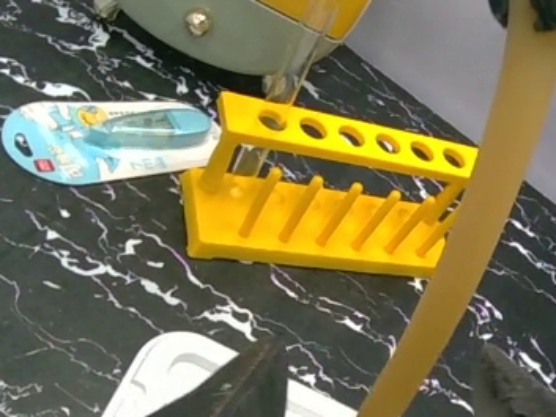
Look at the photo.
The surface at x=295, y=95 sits 63.2 centimetres from the camera.
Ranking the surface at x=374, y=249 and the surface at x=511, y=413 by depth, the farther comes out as the surface at x=374, y=249.
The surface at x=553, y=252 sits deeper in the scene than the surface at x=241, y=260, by 16.8 centimetres.
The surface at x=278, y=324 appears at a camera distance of 49.1 centimetres.
